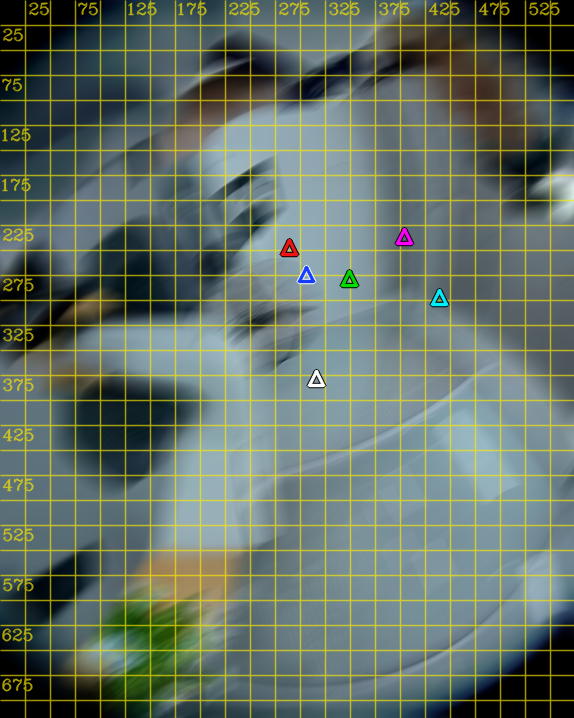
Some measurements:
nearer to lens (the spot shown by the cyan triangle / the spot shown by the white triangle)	The spot shown by the white triangle
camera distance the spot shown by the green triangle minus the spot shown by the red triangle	0.27 meters
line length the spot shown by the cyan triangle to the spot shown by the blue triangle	1.47 meters
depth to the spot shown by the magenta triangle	1.39 meters
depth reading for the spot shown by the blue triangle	1.40 meters
